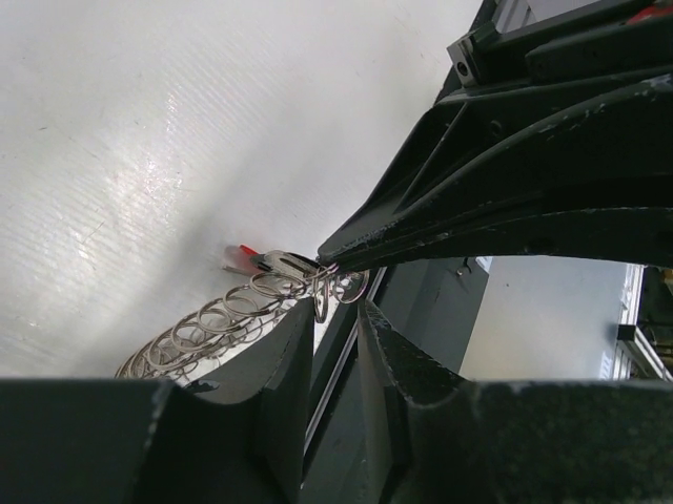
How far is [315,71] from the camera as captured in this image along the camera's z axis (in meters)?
0.340

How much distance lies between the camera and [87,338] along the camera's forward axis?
8.88 inches

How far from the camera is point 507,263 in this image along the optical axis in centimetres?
49.6

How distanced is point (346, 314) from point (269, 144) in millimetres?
149

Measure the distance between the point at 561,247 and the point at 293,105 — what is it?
252 mm

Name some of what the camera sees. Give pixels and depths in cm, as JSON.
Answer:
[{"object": "red tag", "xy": [246, 250], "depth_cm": 28.6}]

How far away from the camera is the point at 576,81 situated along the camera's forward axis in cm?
11.1

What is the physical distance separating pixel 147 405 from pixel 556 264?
62.8 centimetres

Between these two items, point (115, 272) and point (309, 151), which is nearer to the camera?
point (115, 272)

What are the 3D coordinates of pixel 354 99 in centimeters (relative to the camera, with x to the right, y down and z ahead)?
(1.4, -14.1, 36.4)

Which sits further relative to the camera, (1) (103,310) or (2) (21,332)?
(1) (103,310)

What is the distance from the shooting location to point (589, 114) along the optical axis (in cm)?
9.7

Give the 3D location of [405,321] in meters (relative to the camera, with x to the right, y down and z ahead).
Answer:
(0.061, 0.058, 0.381)

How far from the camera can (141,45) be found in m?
0.255

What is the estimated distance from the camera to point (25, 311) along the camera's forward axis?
8.26 inches

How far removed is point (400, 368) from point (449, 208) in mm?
67

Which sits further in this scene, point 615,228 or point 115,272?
point 115,272

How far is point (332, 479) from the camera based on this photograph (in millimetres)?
317
